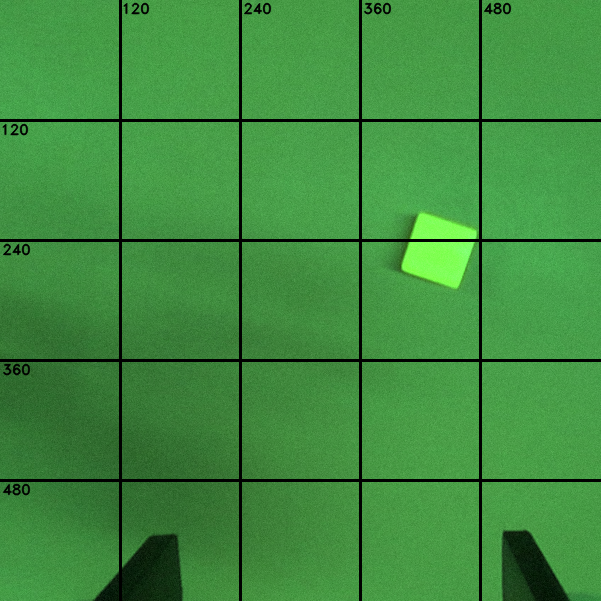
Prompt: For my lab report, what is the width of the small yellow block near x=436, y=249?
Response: 54 millimeters

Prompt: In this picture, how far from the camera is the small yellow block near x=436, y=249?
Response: 443 millimeters

